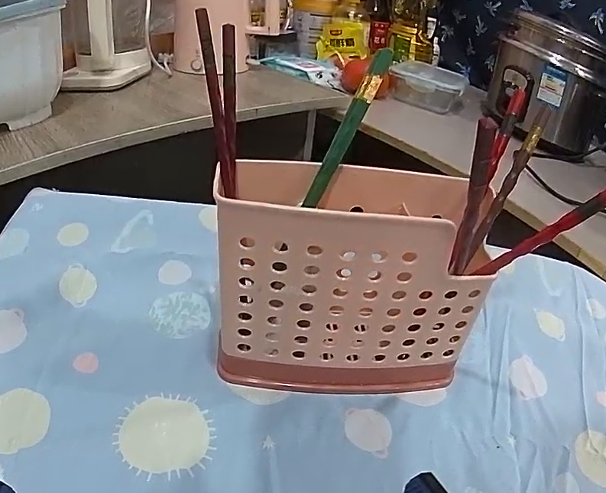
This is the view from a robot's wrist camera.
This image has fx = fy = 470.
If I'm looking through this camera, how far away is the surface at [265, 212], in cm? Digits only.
25.5
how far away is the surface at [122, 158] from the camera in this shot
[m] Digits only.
0.614
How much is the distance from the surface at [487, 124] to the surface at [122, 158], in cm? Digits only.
53.7
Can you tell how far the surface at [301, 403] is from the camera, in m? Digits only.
0.319
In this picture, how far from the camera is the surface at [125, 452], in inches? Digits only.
10.4
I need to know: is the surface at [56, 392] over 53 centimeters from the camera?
no
